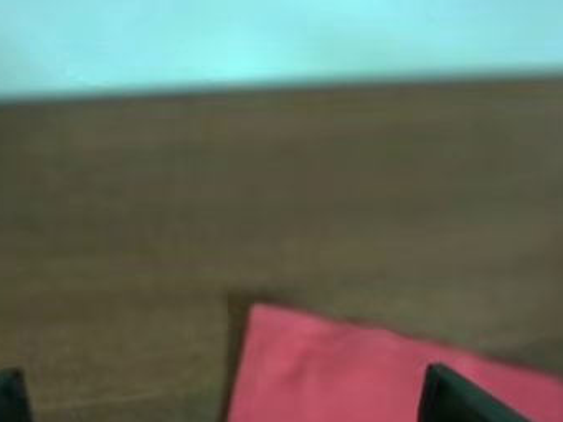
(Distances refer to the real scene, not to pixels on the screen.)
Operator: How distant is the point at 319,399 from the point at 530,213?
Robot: approx. 0.156 m
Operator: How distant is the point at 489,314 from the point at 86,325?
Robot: approx. 0.196 m
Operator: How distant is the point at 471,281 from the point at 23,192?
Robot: approx. 0.228 m
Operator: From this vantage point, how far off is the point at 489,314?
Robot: approx. 0.279 m
